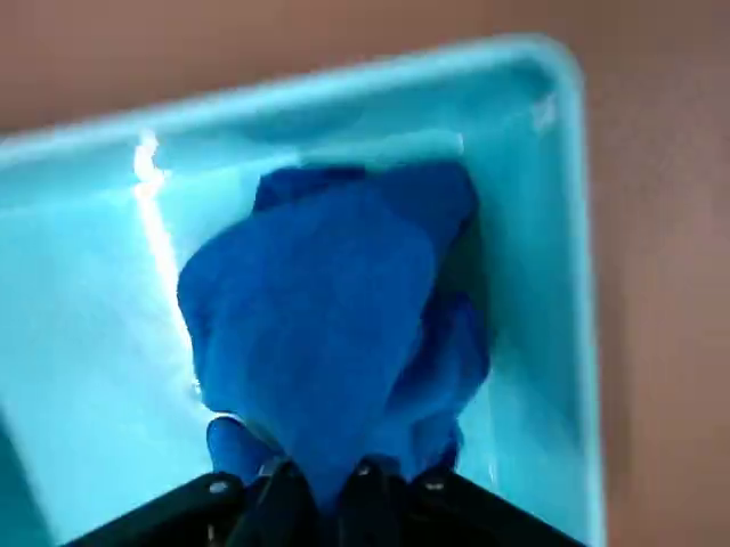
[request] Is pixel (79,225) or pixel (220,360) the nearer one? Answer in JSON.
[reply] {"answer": "pixel (220,360)"}
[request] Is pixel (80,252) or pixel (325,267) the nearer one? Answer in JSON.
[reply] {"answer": "pixel (325,267)"}
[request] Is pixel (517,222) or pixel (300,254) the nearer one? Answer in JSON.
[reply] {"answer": "pixel (300,254)"}
